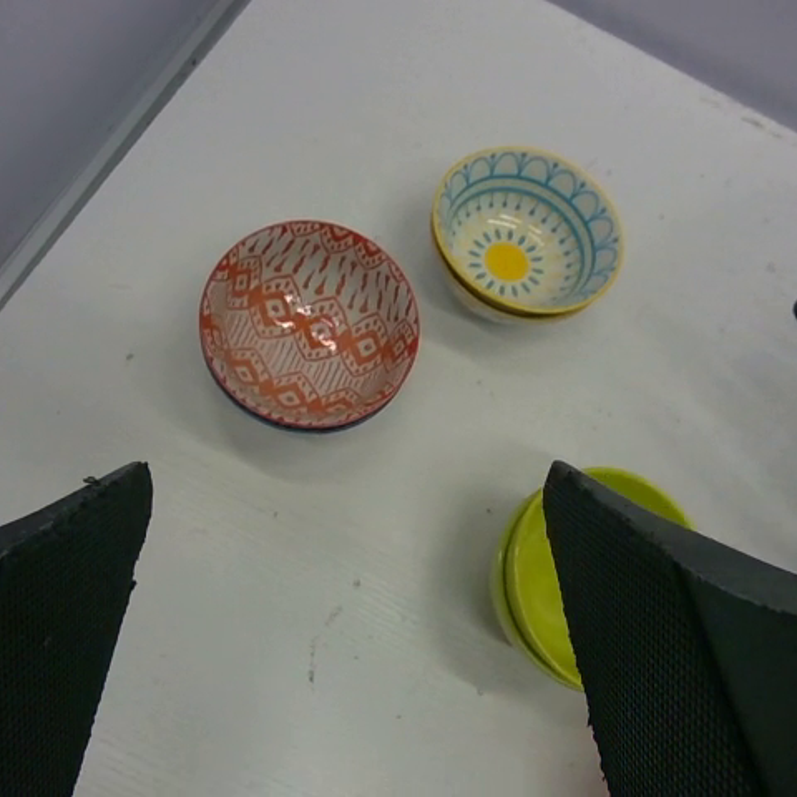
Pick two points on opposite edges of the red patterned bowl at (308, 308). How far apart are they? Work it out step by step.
Physical size ≈ 11.7 cm
Opposite edges: (212, 277), (406, 374)
Size in the image = √((406 − 212)² + (374 − 277)²) = 217 px
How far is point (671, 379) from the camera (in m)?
0.467
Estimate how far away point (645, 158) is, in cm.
53.6
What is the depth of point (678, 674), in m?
0.087
